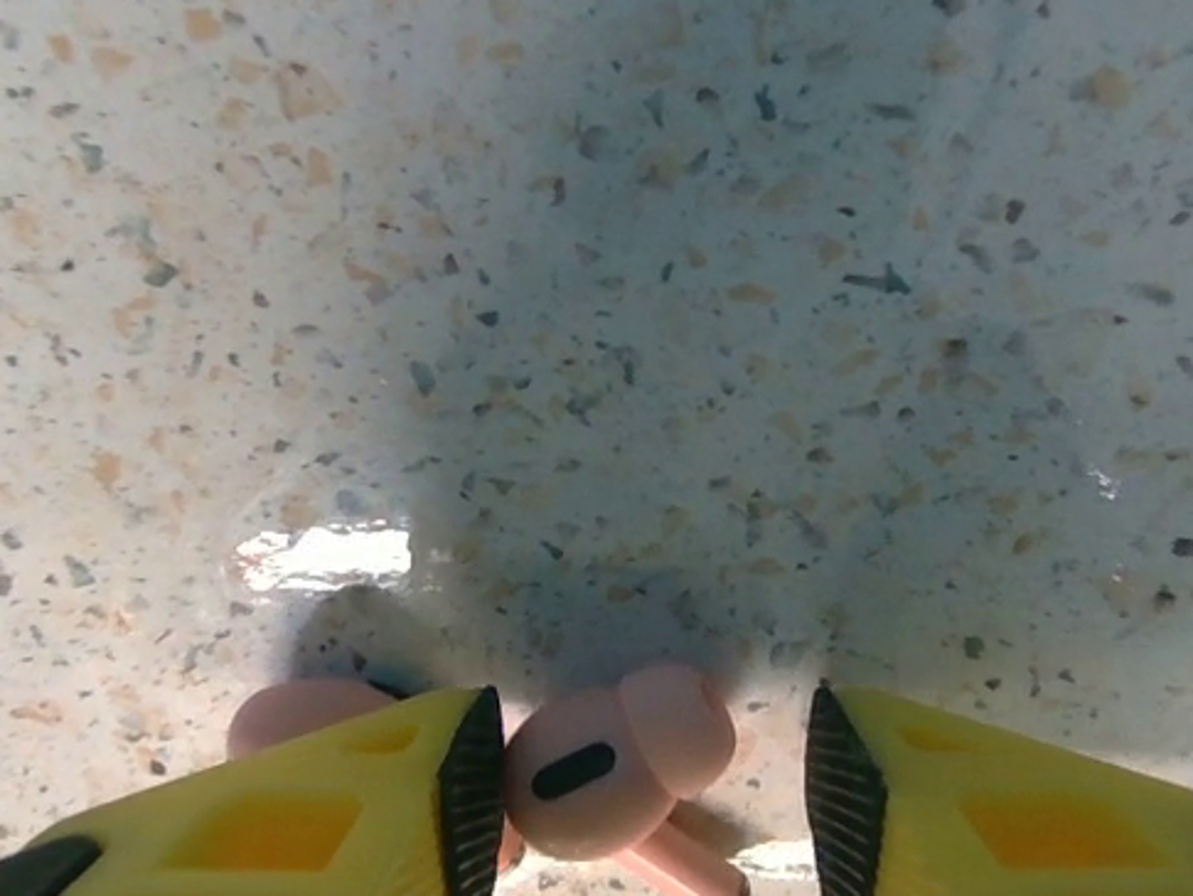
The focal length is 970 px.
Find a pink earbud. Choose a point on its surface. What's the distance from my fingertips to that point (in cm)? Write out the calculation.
Where the fingertips would meet: pixel (654, 737), depth ≈ 9.3 cm
Pink earbud: pixel (589, 761), depth ≈ 8.7 cm
Ahead = object depth - fingertip depth = 8.7 - 9.3 = -0.6 cm
Right of the fingertips ≈ -0.6 cm
Down from the fingertips ≈ 0.0 cm
Distance = √(ahead² + right² + down²) = √((-0.6)² + (-0.6)² + 0.0²) = 0.8 cm
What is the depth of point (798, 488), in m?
0.089
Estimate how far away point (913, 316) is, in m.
0.082
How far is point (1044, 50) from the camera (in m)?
0.074
